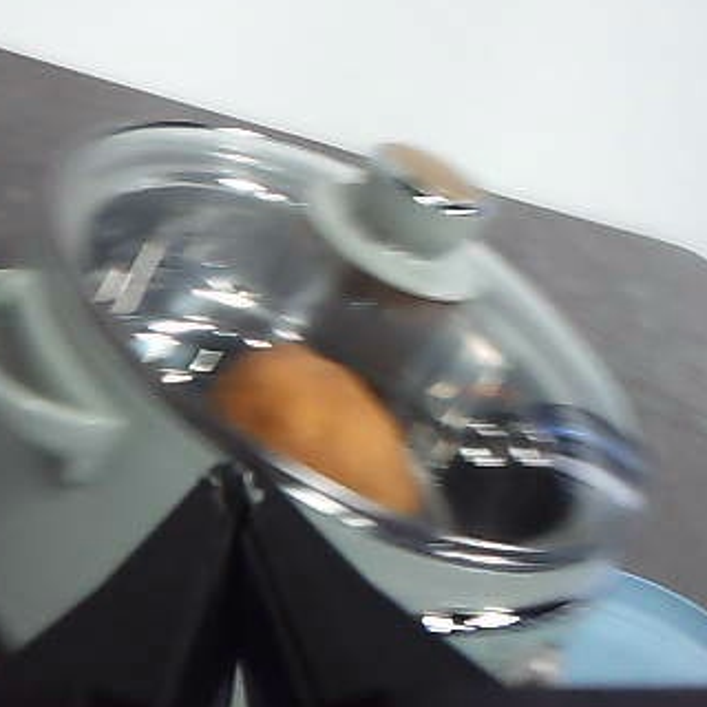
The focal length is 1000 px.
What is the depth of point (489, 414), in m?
0.44
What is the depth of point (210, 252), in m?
0.45
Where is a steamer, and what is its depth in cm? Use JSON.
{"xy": [45, 493], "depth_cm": 29.5}
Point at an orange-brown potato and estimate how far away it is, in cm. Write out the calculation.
Position in the image: (319, 420)
Opposite edges: (224, 369), (416, 465)
Apparent size = √((416 − 224)² + (465 − 369)²) = 215 px
True size ≈ 8.1 cm
Distance from the camera = focal length × true size / apparent size = 1000 × 8.1 / 215 = 37.7 cm
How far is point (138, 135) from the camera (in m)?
0.40
